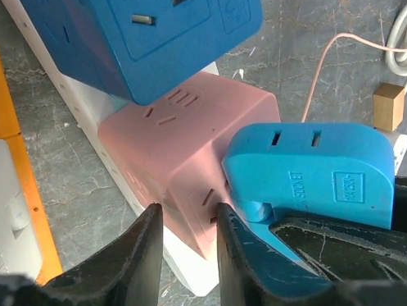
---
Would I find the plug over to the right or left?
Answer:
Right
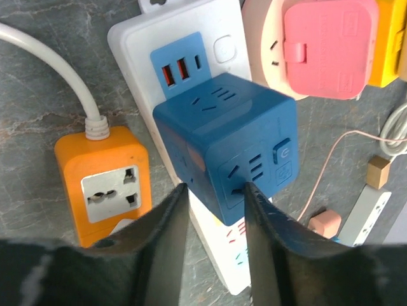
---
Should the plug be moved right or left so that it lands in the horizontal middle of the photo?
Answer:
Right
